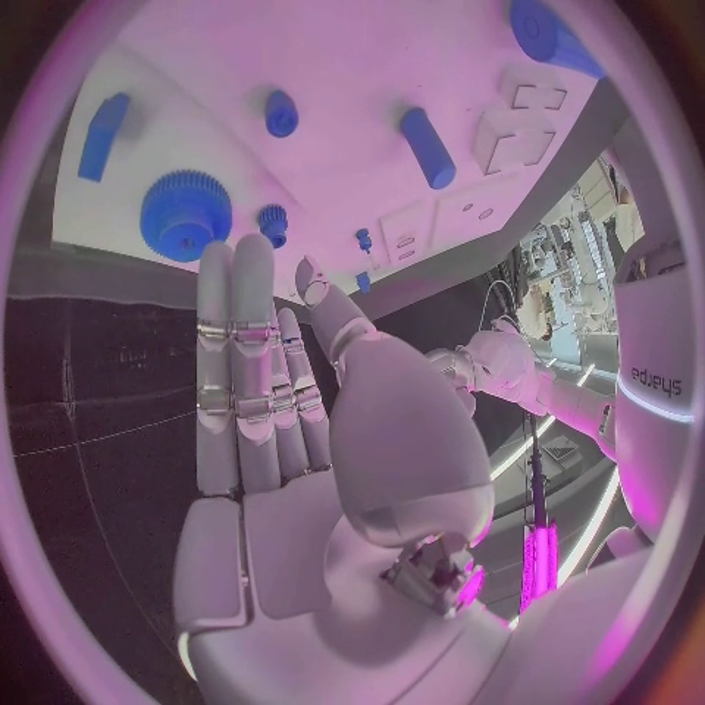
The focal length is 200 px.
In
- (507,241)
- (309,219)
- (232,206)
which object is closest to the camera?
(232,206)

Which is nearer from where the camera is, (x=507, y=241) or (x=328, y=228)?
(x=328, y=228)

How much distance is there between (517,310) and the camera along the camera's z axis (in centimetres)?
60.7

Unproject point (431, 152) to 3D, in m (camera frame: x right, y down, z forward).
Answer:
(0.044, -0.083, 0.077)

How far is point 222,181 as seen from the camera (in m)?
0.093

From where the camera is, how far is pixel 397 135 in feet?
0.299

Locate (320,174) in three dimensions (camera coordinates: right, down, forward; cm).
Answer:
(-1.5, -9.1, 10.7)

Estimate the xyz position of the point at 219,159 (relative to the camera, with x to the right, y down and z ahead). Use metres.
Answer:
(-0.071, -0.088, 0.078)

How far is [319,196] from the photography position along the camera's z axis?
0.127 meters

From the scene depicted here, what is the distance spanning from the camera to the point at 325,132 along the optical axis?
8.0 centimetres

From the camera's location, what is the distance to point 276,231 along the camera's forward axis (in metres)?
0.134

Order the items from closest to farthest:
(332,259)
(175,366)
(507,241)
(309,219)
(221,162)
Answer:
(221,162) → (309,219) → (332,259) → (507,241) → (175,366)

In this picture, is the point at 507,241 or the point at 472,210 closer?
the point at 472,210

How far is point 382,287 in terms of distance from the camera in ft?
1.357

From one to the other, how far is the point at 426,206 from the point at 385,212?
50 millimetres

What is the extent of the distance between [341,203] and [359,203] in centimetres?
1.9

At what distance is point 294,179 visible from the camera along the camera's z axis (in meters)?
0.103

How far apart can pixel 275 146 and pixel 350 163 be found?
0.050m

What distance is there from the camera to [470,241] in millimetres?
303

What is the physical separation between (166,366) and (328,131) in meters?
0.836

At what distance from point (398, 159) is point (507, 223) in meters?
0.320

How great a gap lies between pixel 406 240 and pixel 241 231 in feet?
0.638
